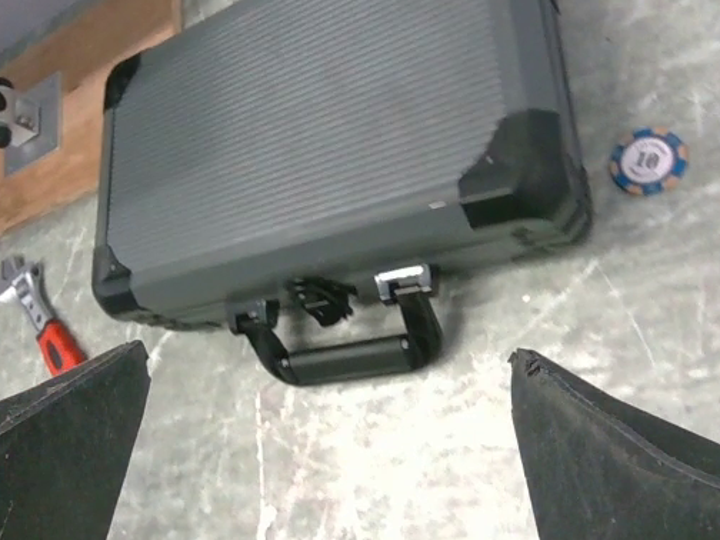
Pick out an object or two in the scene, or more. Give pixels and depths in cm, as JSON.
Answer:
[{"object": "blue striped chip", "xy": [647, 162], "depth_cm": 36.5}, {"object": "case", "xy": [316, 143], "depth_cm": 36.3}]

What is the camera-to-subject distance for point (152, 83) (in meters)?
0.454

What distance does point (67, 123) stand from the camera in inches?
25.89

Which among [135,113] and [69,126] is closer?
[135,113]

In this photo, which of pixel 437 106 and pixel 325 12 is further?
pixel 325 12

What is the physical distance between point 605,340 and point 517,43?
0.170 meters

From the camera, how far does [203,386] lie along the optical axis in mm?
499

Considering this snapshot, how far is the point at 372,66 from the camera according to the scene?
1.166 feet

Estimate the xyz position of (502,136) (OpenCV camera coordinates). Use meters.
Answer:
(0.069, -0.065, 0.303)

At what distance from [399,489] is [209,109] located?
28.1cm

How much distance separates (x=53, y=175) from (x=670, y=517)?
2.275 ft

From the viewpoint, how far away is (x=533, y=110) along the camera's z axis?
0.299m

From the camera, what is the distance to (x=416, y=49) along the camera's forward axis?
343 mm

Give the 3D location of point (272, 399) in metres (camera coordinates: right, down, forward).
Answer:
(-0.066, 0.097, 0.462)

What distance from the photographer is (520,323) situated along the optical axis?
381 mm

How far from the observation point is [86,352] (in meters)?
0.581

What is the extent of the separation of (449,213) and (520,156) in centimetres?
4.4

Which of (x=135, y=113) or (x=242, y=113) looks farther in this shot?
(x=135, y=113)
